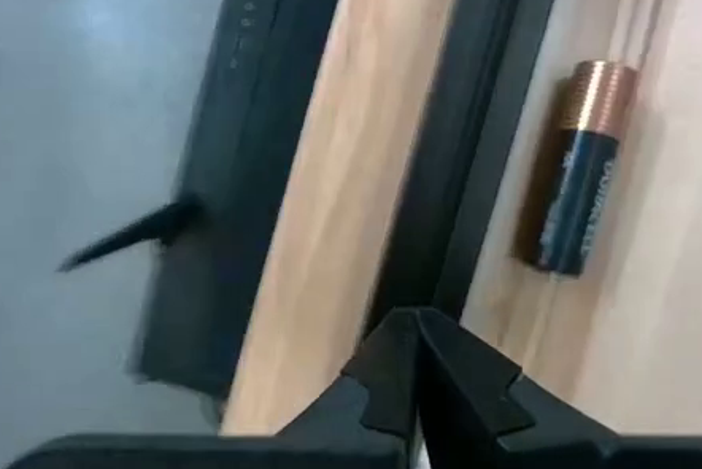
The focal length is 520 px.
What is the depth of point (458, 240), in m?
0.104
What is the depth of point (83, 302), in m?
0.871
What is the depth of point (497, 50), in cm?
10.3
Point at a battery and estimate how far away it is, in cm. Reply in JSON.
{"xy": [601, 86], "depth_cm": 11.5}
